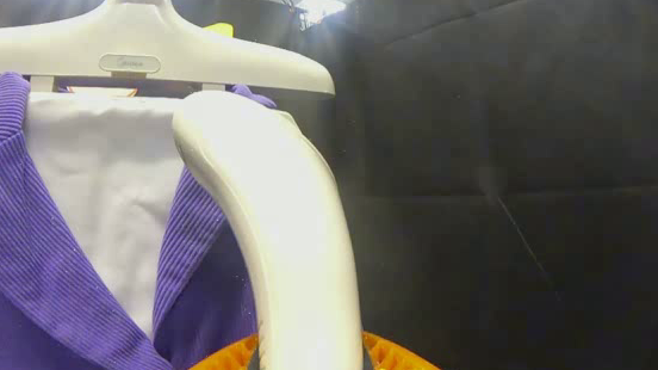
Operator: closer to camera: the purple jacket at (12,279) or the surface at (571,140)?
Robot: the purple jacket at (12,279)
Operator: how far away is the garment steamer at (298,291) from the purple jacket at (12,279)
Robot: ~19.1 cm
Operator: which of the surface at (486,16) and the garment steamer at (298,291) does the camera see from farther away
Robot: the surface at (486,16)
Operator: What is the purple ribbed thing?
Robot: The collar of a jacket
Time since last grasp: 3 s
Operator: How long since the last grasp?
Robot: 3 seconds
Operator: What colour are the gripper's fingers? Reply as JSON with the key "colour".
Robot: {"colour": "orange"}
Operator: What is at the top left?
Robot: It is a white hanger.
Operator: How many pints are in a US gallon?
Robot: There are 8 pints in a US gallon.
